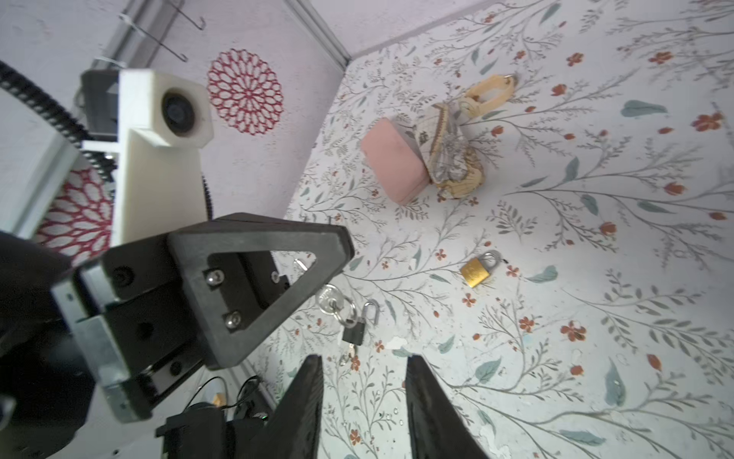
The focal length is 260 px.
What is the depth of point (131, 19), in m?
0.430
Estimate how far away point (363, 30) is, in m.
0.634
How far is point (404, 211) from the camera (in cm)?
39.4
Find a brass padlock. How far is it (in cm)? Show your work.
Position in the image: (475, 273)
Opposite edges: (465, 279), (499, 254)
Size in the image = √((499 - 465)² + (279 - 254)²) = 42 px
Real size ≈ 4.6 cm
Depth = focal length × real size / size in the image = 260 × 4.6 / 42 = 28.5 cm
